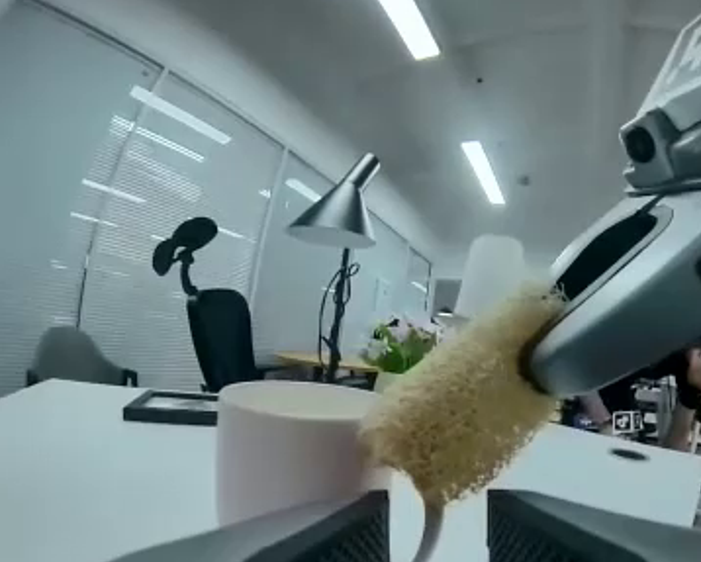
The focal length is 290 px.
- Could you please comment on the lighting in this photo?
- The room is lit by bright ceiling lights, and the image has a cool, slightly bluish tint.
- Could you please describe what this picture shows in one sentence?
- A wrist or gripper camera looks across a white table in an office, with a pale cylindrical container and a tan, fibrous scrubber-like object in front of a robotic arm, and chairs, a lamp and flowers behind.
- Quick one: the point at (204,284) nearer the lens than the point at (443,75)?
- Yes
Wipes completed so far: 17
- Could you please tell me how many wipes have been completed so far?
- 17 wipes.
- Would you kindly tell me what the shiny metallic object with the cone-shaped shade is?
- A lamp.
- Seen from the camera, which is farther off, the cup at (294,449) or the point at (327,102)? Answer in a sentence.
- The more distant is the point at (327,102).
